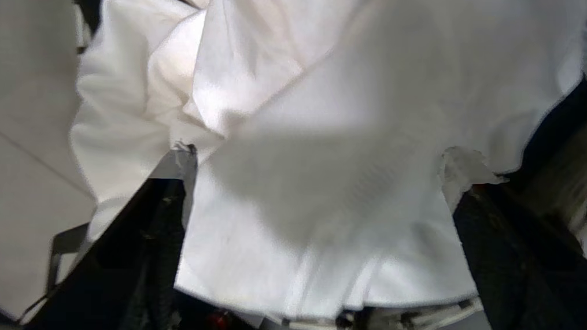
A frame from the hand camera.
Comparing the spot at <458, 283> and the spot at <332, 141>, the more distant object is the spot at <458, 283>.
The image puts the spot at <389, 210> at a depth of 0.13 metres.
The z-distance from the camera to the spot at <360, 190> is 0.13 metres.
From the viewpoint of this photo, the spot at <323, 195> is 0.13 metres away.
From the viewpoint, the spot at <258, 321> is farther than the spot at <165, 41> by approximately 0.23 metres.
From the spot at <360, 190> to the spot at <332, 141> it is 0.02 metres.
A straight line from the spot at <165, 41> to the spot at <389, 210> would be 0.14 metres long.
